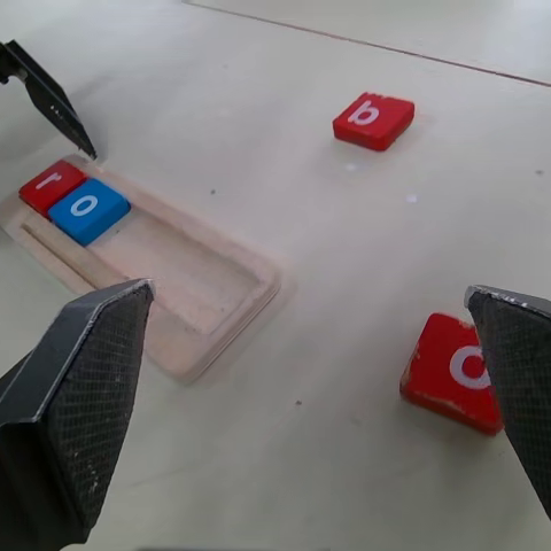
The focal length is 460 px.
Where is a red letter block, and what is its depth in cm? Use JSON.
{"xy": [62, 178], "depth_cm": 25.1}
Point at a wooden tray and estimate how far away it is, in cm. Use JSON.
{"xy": [215, 284], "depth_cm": 19.2}
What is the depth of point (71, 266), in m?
0.21
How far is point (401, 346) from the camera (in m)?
0.15
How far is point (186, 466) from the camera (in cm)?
14.6
